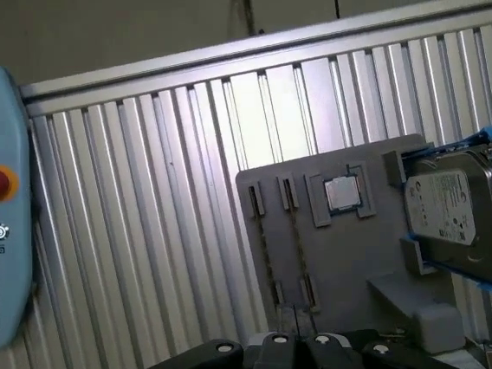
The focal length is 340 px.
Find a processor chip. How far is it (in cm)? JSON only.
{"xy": [342, 194], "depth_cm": 35.5}
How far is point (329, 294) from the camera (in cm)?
37.0
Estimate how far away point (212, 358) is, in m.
0.10
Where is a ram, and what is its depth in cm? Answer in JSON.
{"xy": [266, 247], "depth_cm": 36.7}
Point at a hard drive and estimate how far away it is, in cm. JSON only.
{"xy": [460, 214], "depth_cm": 26.3}
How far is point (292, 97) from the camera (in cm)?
37.0
